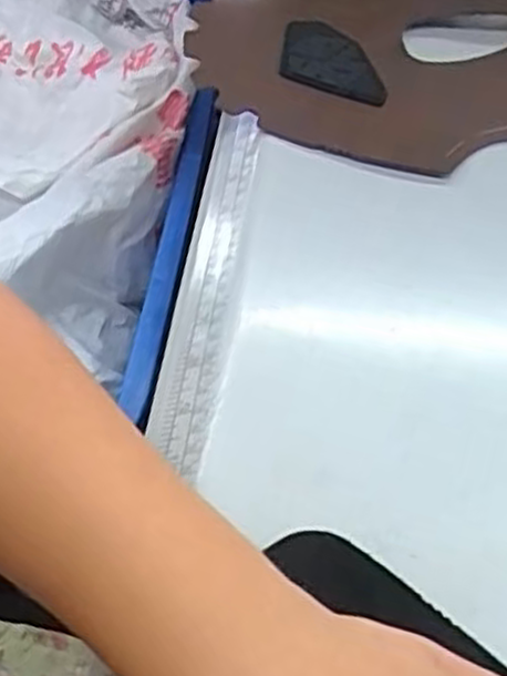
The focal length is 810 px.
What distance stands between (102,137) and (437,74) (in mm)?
265

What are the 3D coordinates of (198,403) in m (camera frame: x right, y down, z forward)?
(-0.025, 0.029, 0.368)

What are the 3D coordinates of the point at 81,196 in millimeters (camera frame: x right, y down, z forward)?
(-123, -101, 569)

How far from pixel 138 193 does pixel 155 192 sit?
2.0 cm

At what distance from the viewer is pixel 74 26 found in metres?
0.73

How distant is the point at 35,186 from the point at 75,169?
1.81 inches

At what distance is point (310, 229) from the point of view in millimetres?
717

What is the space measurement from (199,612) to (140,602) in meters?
0.02

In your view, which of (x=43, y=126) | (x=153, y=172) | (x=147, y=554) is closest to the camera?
(x=147, y=554)

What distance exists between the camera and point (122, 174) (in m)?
0.59

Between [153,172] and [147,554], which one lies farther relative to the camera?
[153,172]

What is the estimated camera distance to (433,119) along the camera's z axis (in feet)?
1.57

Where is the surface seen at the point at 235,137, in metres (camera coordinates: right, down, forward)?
(-0.011, -0.118, 0.471)

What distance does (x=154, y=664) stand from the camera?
24.4cm

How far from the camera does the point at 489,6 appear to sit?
508 mm

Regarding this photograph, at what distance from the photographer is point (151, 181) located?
0.61 meters

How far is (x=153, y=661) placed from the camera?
244mm

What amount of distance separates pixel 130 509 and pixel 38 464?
0.107ft

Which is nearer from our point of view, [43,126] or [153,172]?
[153,172]

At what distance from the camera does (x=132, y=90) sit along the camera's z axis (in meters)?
0.64

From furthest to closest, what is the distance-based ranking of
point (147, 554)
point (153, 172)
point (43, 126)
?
point (43, 126) > point (153, 172) > point (147, 554)

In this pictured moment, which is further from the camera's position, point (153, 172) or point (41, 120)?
point (41, 120)

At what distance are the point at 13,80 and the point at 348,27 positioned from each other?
365mm
